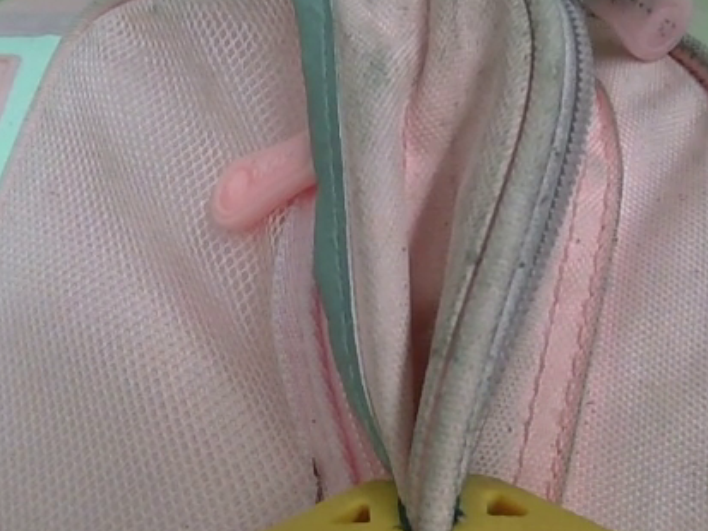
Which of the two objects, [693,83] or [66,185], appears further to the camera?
[66,185]

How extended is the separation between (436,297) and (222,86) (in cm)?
5.9

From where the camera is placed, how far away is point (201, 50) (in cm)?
12.3

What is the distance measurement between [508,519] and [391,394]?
21 mm

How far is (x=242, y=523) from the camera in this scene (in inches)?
4.23

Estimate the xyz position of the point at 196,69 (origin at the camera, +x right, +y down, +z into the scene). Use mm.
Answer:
(-28, -36, 124)

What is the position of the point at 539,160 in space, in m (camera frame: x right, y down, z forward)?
(0.023, -0.013, 0.082)

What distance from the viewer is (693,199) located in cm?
10.5

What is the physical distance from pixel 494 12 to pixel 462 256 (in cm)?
3.6

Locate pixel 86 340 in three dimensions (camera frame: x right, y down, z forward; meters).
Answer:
(-0.048, 0.013, 0.124)

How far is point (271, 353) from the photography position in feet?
0.357

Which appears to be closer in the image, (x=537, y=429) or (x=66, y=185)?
(x=537, y=429)

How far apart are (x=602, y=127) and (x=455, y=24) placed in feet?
0.107

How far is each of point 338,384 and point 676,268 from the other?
56mm

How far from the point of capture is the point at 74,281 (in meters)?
0.129

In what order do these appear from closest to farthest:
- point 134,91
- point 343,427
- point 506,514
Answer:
point 506,514 → point 343,427 → point 134,91

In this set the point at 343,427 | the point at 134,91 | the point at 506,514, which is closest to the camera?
the point at 506,514

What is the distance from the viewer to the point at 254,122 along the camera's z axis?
0.116m

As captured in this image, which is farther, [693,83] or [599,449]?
[693,83]

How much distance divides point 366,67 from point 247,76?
0.028 metres

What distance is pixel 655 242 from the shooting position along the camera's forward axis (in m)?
0.103

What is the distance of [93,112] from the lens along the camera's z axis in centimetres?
13.5

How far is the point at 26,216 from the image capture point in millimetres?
137
